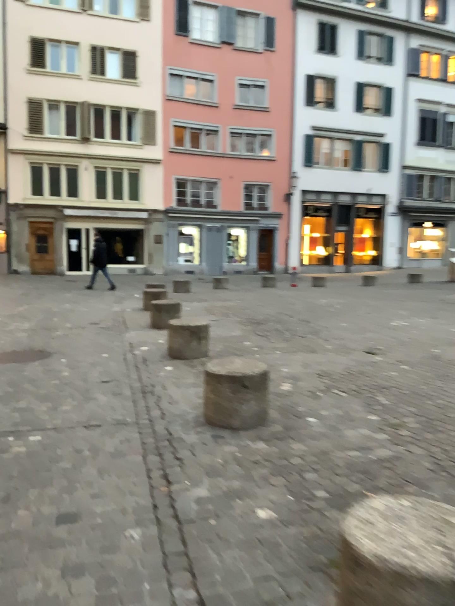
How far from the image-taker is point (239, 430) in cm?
361

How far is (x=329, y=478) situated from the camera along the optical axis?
2.88 metres

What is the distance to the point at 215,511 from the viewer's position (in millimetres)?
2527

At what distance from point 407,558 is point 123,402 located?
10.3ft

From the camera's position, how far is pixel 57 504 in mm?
2566

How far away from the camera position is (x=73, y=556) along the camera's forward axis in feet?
7.02

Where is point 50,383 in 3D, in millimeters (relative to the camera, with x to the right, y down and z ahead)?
(-1637, 808, 4707)

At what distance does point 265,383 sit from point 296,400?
75cm

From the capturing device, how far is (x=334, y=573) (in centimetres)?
205

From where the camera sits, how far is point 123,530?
2.35 m

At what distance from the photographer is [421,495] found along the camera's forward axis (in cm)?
267

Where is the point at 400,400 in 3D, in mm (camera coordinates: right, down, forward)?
(1457, 870, 4258)

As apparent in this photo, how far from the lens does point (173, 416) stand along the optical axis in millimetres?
3941

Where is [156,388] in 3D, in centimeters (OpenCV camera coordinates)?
(-65, 85, 470)

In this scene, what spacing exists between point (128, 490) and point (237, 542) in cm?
75

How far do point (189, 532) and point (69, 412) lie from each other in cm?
194
